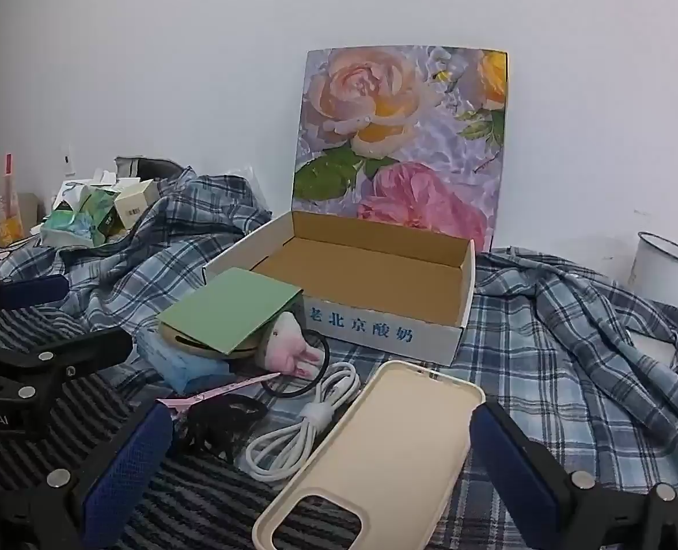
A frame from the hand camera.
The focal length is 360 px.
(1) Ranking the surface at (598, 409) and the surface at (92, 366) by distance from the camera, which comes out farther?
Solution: the surface at (598, 409)
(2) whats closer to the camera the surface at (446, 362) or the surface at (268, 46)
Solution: the surface at (446, 362)
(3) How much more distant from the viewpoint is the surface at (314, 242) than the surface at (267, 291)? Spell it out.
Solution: nineteen centimetres
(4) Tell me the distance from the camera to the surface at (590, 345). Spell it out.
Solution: twenty-six centimetres
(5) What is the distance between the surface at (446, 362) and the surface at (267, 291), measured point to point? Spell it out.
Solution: fifteen centimetres
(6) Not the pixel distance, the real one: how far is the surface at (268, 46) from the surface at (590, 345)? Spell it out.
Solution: sixty-one centimetres
